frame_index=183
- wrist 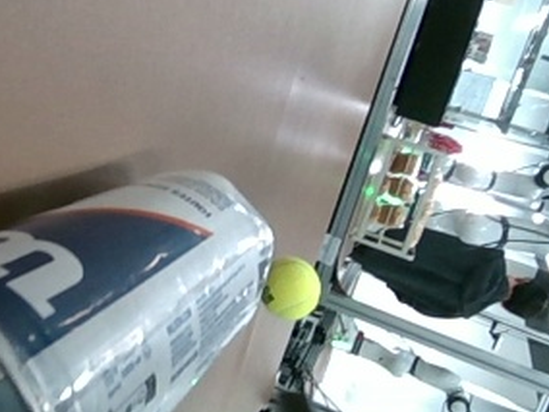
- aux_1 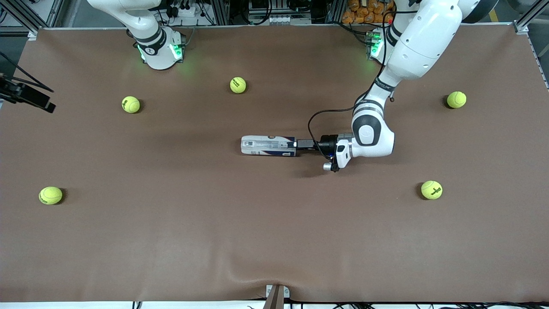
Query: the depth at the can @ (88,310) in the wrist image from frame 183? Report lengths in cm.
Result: ~17.4cm
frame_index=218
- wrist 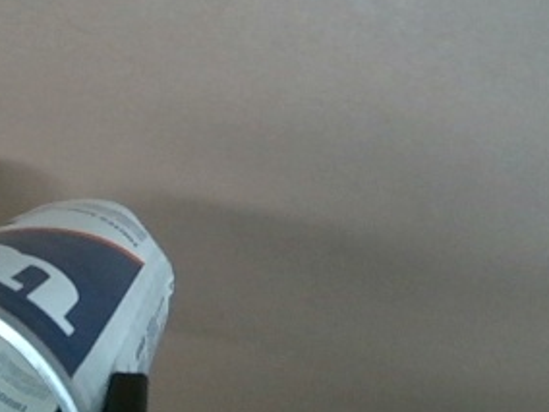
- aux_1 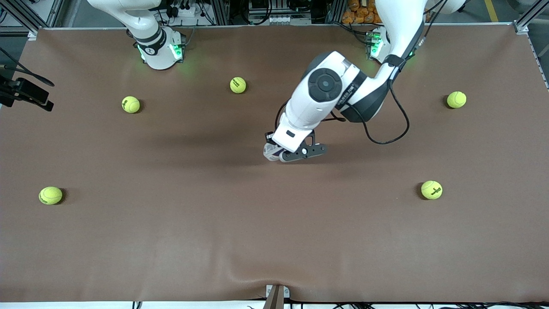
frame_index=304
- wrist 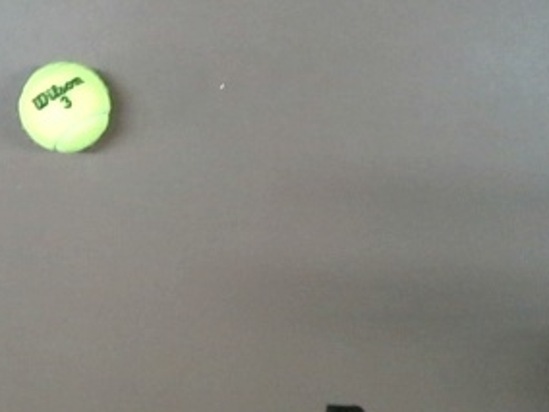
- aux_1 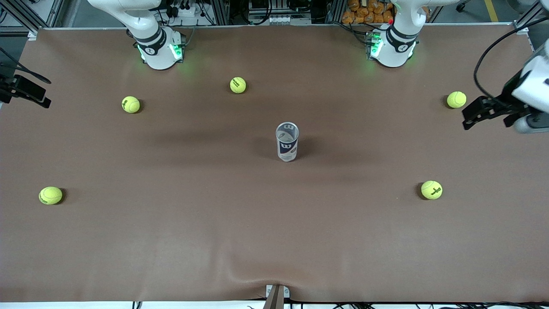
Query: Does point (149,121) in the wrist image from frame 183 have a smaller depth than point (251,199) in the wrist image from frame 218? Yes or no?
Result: yes
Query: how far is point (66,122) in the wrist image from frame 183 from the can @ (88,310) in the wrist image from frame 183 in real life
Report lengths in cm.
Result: ~9.5cm
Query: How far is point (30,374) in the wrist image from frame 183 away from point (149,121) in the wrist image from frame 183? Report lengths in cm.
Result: ~19.4cm
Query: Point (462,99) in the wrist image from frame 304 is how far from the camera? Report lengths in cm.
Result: ~62.2cm
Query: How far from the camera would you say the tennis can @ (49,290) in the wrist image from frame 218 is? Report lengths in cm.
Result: ~15.7cm
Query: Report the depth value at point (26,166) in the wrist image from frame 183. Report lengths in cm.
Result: ~23.1cm
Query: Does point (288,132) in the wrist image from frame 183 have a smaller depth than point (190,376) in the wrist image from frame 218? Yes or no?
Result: no
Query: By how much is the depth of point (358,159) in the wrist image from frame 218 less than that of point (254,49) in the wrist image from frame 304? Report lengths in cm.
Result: 16.2cm
